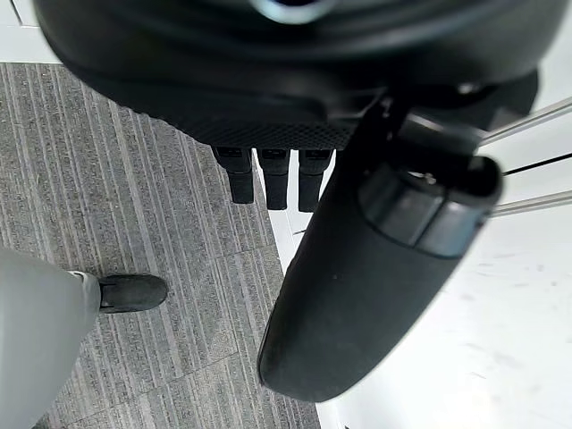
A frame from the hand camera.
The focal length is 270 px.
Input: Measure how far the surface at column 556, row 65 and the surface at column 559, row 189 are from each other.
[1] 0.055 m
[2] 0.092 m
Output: [2] 0.092 m
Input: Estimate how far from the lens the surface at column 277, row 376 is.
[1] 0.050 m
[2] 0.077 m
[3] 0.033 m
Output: [2] 0.077 m
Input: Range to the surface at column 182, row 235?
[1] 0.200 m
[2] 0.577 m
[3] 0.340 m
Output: [2] 0.577 m
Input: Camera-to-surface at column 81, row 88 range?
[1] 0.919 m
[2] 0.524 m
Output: [2] 0.524 m
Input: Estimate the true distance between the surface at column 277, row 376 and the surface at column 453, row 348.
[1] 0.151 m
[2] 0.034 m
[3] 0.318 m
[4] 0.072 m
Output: [3] 0.318 m
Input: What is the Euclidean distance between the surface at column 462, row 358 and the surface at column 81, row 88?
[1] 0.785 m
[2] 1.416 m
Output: [1] 0.785 m
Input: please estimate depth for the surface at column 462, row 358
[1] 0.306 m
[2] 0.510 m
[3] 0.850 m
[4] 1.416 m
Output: [1] 0.306 m
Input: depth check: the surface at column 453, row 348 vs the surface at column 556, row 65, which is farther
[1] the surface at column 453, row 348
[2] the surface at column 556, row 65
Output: [1] the surface at column 453, row 348
